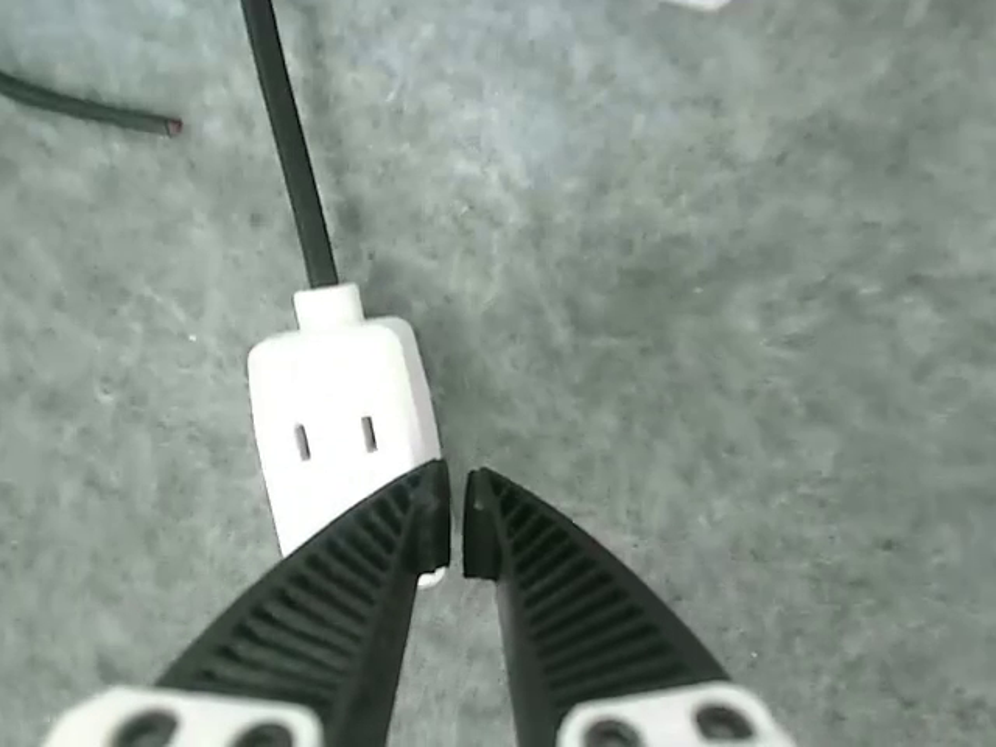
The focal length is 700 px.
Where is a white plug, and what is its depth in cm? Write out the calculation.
Position in the image: (344, 419)
Edges: (255, 431), (428, 393)
Apparent span = √((428 - 255)² + (431 - 393)²) = 177 px
Real span ≈ 3.1 cm
Distance from the camera = focal length × real span / apparent span = 700 × 3.1 / 177 = 12.3 cm
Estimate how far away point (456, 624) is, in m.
0.15
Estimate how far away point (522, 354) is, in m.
0.14
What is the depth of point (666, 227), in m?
0.14
